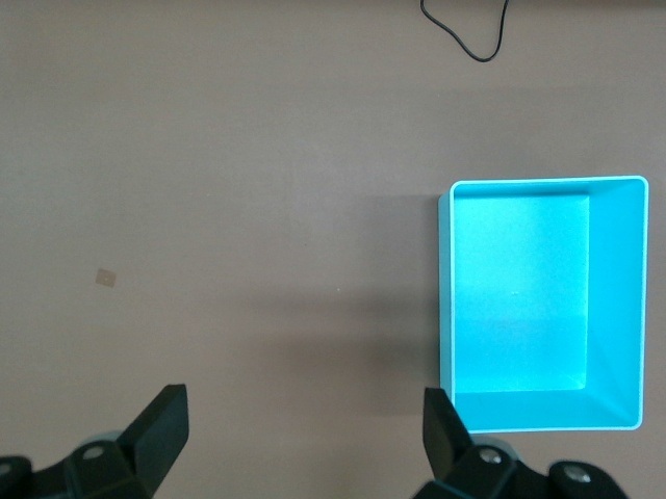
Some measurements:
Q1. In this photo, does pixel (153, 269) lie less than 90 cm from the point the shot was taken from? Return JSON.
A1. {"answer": true}

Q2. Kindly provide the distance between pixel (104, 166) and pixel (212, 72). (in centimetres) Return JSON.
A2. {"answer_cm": 21.4}

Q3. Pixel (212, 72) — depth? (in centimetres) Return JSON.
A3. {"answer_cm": 58.3}

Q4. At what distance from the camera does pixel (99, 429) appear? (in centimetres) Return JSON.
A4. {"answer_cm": 62.7}

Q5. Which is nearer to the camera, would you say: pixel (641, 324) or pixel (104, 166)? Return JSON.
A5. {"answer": "pixel (641, 324)"}

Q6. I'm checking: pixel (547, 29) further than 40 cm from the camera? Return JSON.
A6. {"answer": true}

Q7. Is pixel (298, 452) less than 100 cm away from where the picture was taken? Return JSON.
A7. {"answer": true}

